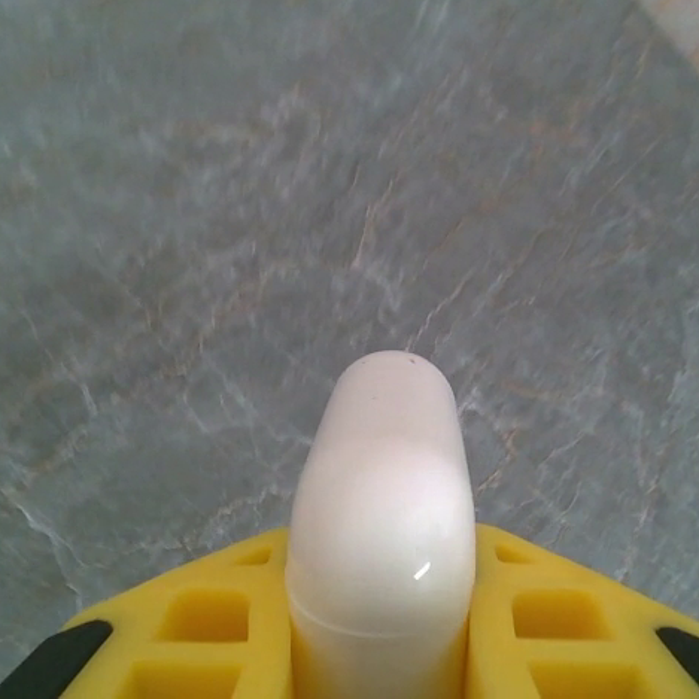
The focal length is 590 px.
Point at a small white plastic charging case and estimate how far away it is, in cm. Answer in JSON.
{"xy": [382, 550], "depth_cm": 5.9}
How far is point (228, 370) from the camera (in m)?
0.20
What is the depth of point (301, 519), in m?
0.06
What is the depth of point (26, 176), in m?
0.21
